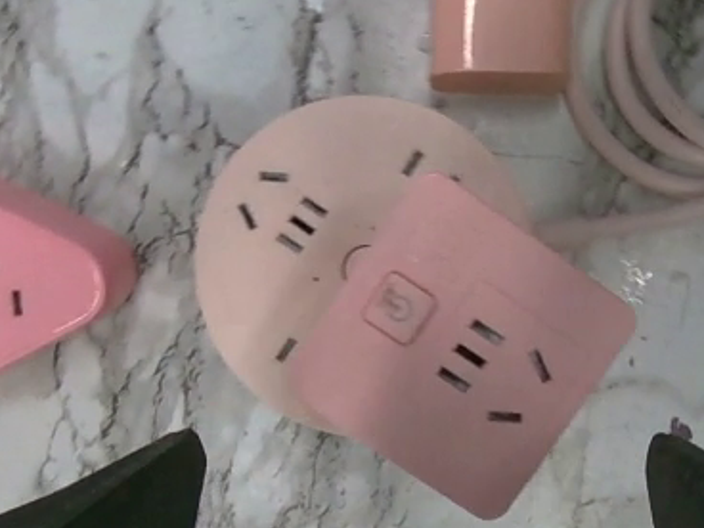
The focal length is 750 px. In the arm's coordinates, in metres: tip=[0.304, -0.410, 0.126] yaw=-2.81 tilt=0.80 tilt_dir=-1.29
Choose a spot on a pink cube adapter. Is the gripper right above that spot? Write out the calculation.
Pink cube adapter: pixel (462, 345)
Spot straight below the gripper: (423, 432)
Error right in the image ≈ 0.008 m
Error up in the image ≈ 0.020 m
Image right, in the arm's axes = (cos(yaw), sin(yaw)) = (cos(-2.81), sin(-2.81)) = (-0.946, -0.326)
Image up, in the arm's axes = (-sin(yaw), cos(yaw)) = (0.326, -0.946)
Move = error right × image right + error up × image up = 0.008 × (-0.946, -0.326) + 0.020 × (0.326, -0.946) = (-0.001, -0.022) m
Target = tip + move = (0.304, -0.410) + (-0.001, -0.022) = (0.303, -0.432) m
Distance to move = √((-0.001)² + (-0.022)²) = 0.022 m
Lined up (within 0.02 m)? 0.022 ≥ 0.02, so no
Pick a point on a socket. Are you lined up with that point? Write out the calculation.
Socket: pixel (295, 209)
Spot straight below the gripper: (423, 432)
Error right in the image ≈ -0.037 m
Error up in the image ≈ 0.056 m
Image right, in the arm's axes = (cos(yaw), sin(yaw)) = (cos(-2.81), sin(-2.81)) = (-0.946, -0.326)
Image up, in the arm's axes = (-sin(yaw), cos(yaw)) = (0.326, -0.946)
Move = error right × image right + error up × image up = -0.037 × (-0.946, -0.326) + 0.056 × (0.326, -0.946) = (0.053, -0.041) m
Target = tip + move = (0.304, -0.410) + (0.053, -0.041) = (0.357, -0.451) m
Distance to move = √(0.053² + (-0.041)²) = 0.067 m
Lined up (within 0.02 m)? 0.067 ≥ 0.02, so no
